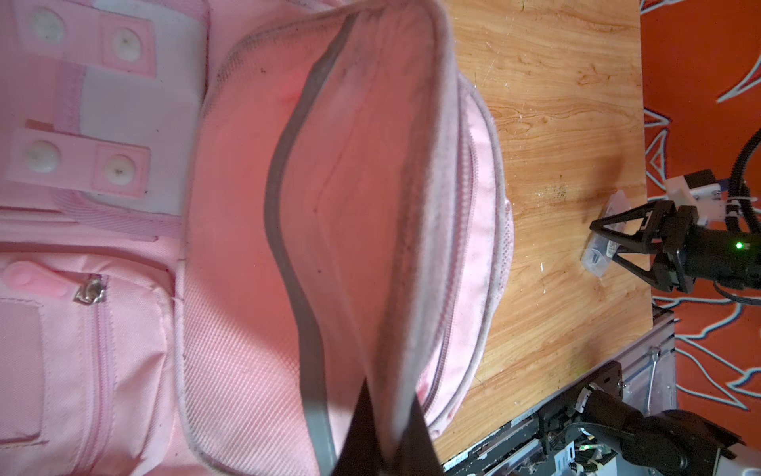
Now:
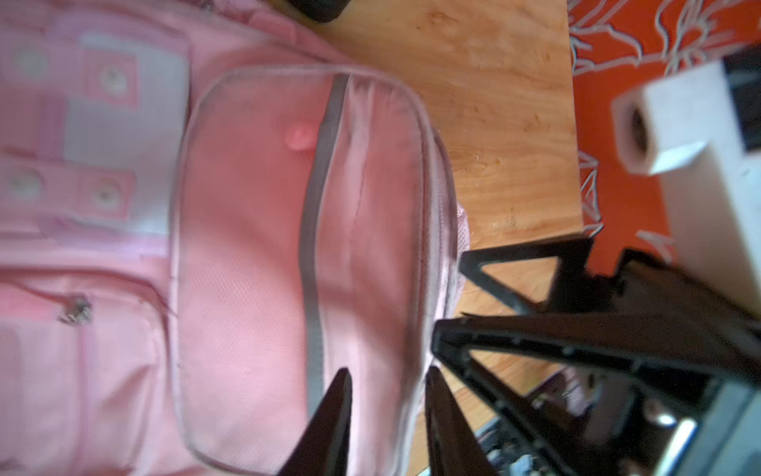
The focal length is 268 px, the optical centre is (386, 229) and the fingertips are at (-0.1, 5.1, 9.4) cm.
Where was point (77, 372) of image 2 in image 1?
[93, 354]
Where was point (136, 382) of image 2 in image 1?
[148, 369]
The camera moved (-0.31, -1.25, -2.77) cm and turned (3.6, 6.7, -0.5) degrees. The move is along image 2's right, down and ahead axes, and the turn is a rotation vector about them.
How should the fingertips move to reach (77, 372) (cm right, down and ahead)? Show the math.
Match in image 1: (93, 354)
Lens distortion: small
With the camera's turn undone = (93, 354) rotated by (-3.6, -6.7, 0.5) degrees = (-1, 394)
Shift in x = -1 - 77 = -78 px
Pixels from centre = -1 - 386 = -387 px
Depth = (focal length * move right - pixels from centre * move ahead) / shift = (268 * (-0.31) - (-387) * (-2.77)) / (-78) = (-83.08 - 1071.99) / (-78) = -1155.07 / (-78) = 14.8 cm
Right of the camera ~ -17.2 cm
Down from the camera ~ 7.5 cm
From the fingertips = (right, down, depth) - fingertips = (-17.2, 7.5, 14.8) - (-0.1, 5.1, 9.4) = (-17.1, 2.4, 5.4) cm
Between the fingers? no
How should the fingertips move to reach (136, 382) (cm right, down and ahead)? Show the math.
Match in image 1: (148, 369)
Lens distortion: small
With the camera's turn undone = (148, 369) rotated by (-3.6, -6.7, 0.5) degrees = (72, 408)
Shift in x = 72 - 136 = -64 px
Pixels from centre = 72 - 386 = -314 px
Depth = (focal length * move right - pixels from centre * move ahead) / shift = (268 * (-0.31) - (-314) * (-2.77)) / (-64) = (-83.08 - 869.78) / (-64) = -952.86 / (-64) = 14.9 cm
Right of the camera ~ -14.0 cm
Down from the camera ~ 8.0 cm
From the fingertips = (right, down, depth) - fingertips = (-14.0, 8.0, 14.9) - (-0.1, 5.1, 9.4) = (-13.9, 2.9, 5.5) cm
Between the fingers? no
